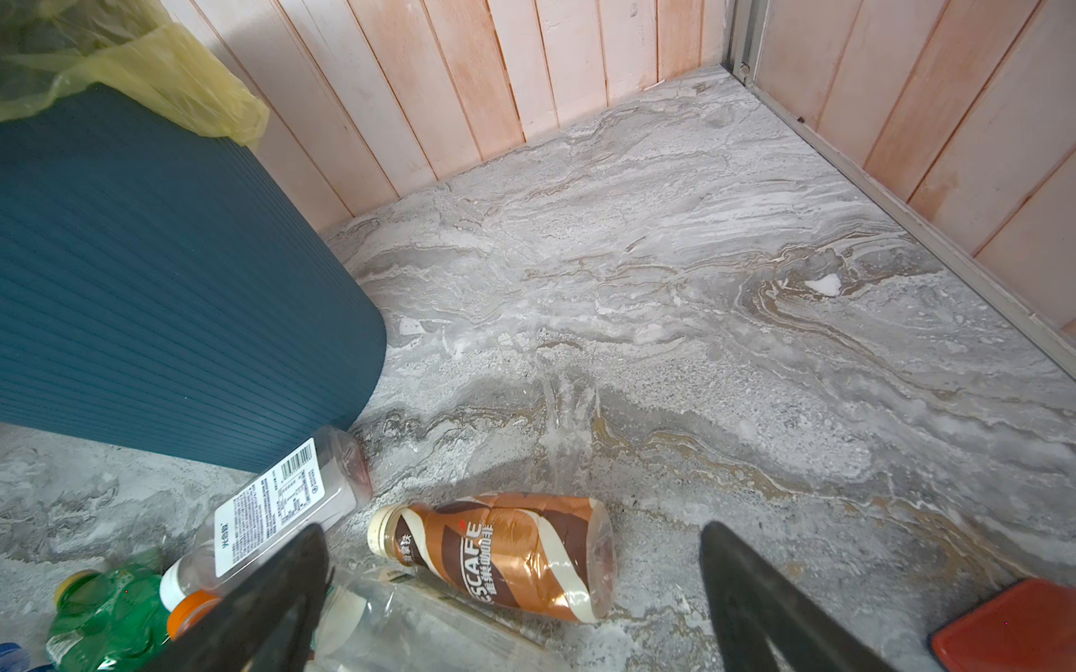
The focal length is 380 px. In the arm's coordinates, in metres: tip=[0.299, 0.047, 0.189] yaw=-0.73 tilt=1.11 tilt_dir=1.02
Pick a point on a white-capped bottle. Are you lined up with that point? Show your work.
White-capped bottle: at (315, 486)
Spot straight below the gripper: (586, 575)
Error right in the image ≈ -0.197 m
Error up in the image ≈ 0.060 m
Image right, in the arm's axes = (cos(yaw), sin(yaw)) = (cos(-0.73), sin(-0.73)) = (0.745, -0.667)
Image up, in the arm's axes = (-sin(yaw), cos(yaw)) = (0.667, 0.745)
Move = error right × image right + error up × image up = -0.197 × (0.745, -0.667) + 0.060 × (0.667, 0.745) = (-0.107, 0.176) m
Target = tip + move = (0.299, 0.047) + (-0.107, 0.176) = (0.192, 0.223) m
Length of the move = √((-0.107)² + 0.176²) = 0.206 m
Lined up (within 0.02 m)? 0.206 ≥ 0.02, so no
